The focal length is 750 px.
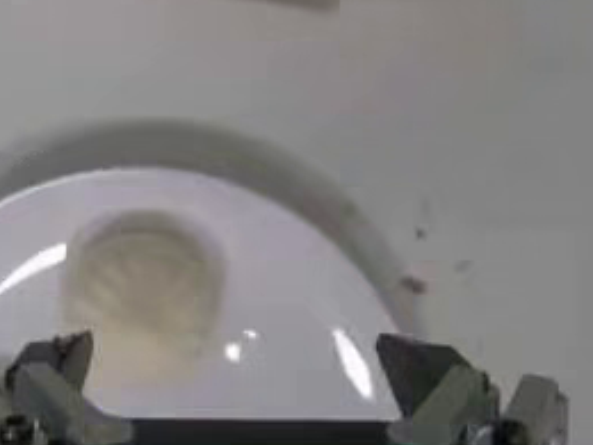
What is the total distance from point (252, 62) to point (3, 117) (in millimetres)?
140

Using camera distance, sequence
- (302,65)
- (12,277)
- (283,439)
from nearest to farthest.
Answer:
(283,439), (12,277), (302,65)

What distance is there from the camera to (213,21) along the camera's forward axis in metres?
0.408

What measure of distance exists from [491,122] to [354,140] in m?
0.083

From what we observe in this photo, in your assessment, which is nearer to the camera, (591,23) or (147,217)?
(147,217)

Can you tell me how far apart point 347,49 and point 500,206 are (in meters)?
0.129

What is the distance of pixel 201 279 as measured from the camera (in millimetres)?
408

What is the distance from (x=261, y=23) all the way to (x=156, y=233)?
0.429 feet

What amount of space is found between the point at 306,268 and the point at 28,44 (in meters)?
0.194

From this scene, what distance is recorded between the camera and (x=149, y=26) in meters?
0.400

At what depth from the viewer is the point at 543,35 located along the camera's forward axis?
1.484 feet

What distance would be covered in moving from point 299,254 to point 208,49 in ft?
0.406

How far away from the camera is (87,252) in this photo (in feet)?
1.280

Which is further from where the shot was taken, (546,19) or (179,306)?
(546,19)

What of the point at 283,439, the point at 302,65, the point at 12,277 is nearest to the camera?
the point at 283,439

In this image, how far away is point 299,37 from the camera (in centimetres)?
41.9

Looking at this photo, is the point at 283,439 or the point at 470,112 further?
the point at 470,112

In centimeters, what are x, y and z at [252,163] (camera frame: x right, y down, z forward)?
(-2.6, -3.3, 41.9)

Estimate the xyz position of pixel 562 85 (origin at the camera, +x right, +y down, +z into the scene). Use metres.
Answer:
(0.154, -0.081, 0.457)

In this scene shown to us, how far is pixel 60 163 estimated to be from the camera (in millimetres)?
395

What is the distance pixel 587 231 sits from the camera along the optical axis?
468 millimetres

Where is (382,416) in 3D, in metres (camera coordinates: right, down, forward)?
(0.046, 0.108, 0.437)

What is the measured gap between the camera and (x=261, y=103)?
417 millimetres
